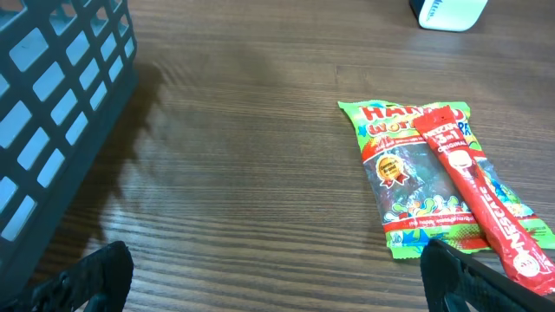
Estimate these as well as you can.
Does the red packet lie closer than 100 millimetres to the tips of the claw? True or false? False
